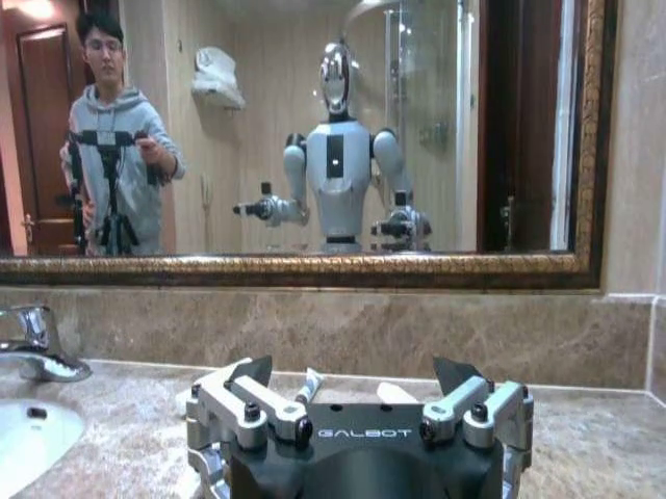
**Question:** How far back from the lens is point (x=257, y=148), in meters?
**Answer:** 3.22 m

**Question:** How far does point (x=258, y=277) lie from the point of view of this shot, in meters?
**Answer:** 0.66 m

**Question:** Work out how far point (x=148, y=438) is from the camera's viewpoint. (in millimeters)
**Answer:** 505 mm

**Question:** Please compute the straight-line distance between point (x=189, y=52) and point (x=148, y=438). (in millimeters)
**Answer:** 2472 mm

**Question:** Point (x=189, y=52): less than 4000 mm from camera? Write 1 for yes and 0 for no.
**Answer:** 1

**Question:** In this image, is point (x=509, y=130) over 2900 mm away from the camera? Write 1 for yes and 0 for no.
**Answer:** 0

